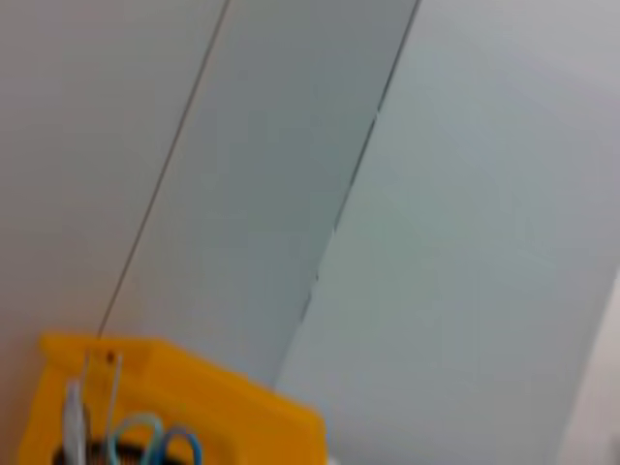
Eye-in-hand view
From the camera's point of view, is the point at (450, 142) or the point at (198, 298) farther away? the point at (450, 142)
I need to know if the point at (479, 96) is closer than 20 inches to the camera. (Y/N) N
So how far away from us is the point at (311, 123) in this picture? 28.7 inches
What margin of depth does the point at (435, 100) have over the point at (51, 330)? 16.0 inches
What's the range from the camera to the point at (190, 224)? 22.8 inches
